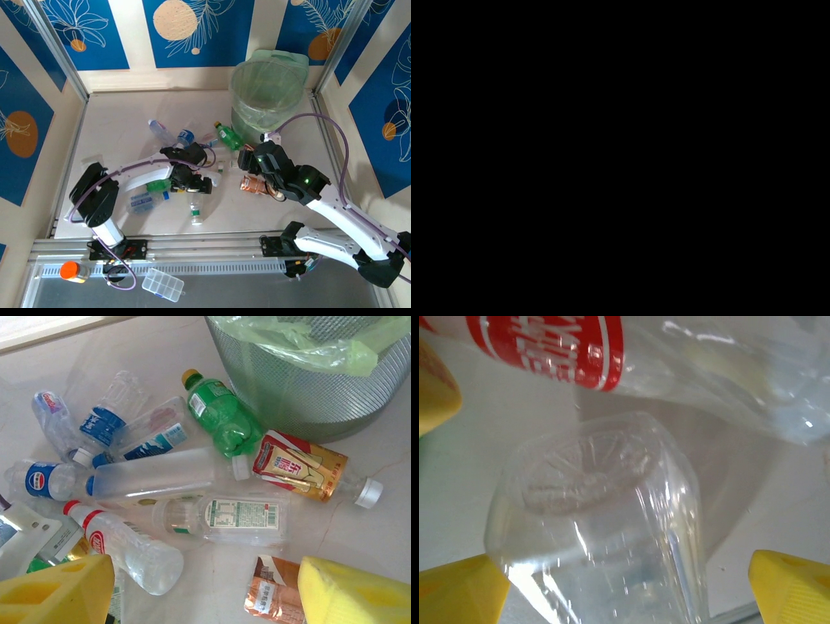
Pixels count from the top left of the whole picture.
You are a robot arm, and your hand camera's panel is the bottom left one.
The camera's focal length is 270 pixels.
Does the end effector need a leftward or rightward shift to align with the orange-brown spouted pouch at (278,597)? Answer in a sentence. The orange-brown spouted pouch at (278,597) is positioned to the gripper's right.
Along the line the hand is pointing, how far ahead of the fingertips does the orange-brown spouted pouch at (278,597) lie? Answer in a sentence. Counting only the direction the gripper points, the orange-brown spouted pouch at (278,597) is ahead of the jaw tips by 95 millimeters.
